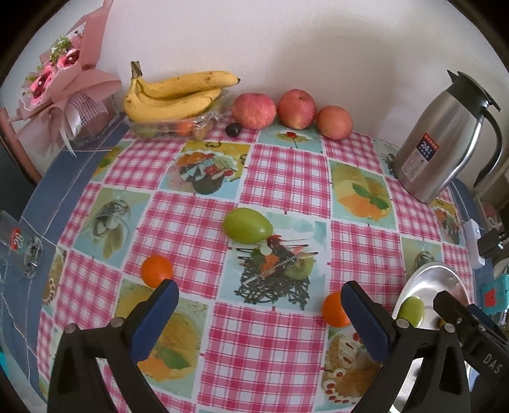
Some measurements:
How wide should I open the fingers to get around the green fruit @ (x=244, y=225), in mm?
52
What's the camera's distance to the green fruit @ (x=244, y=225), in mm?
200
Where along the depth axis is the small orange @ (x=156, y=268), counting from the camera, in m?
0.173
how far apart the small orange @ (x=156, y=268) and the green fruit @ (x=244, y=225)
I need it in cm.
10.2
